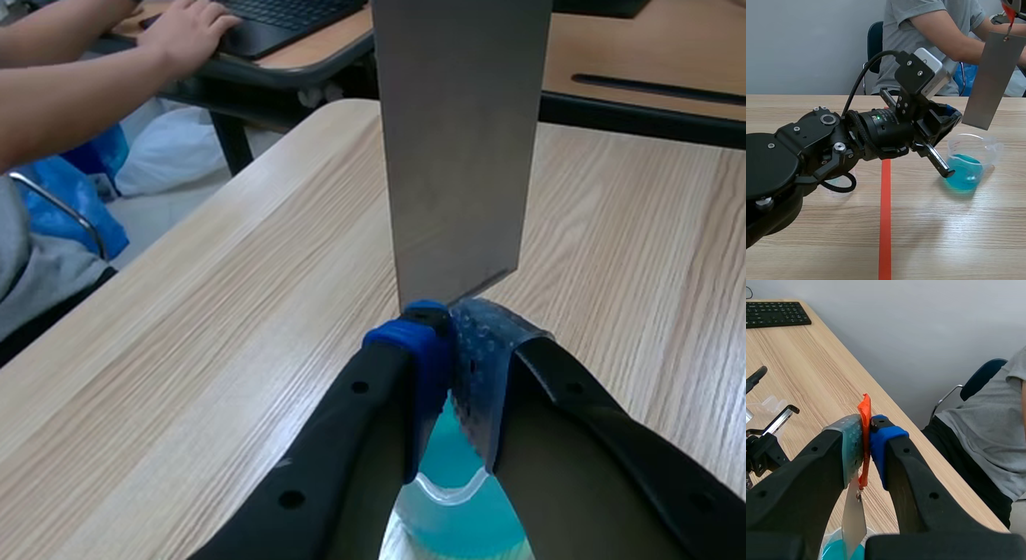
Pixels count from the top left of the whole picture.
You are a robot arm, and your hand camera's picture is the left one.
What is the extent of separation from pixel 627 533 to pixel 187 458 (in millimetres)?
301

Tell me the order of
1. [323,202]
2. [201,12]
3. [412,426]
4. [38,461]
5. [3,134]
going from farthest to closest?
1. [201,12]
2. [3,134]
3. [323,202]
4. [38,461]
5. [412,426]

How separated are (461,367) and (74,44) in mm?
918

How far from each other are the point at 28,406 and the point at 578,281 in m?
0.37

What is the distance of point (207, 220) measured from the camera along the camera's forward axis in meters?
0.51

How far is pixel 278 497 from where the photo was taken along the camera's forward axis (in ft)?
0.22

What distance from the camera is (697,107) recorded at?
52.0 centimetres

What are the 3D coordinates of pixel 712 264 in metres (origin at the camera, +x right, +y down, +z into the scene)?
(0.230, -0.010, 0.374)

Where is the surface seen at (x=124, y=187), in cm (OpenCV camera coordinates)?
(-82.6, -30.7, 196.1)

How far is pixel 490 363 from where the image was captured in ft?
0.34

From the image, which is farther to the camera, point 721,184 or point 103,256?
point 103,256

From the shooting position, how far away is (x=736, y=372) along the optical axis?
0.31m

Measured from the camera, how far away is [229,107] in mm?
1032

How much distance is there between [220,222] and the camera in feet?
1.65

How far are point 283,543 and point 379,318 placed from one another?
327 millimetres

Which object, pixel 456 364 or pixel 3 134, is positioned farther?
pixel 3 134

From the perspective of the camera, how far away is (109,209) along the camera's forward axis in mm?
1939
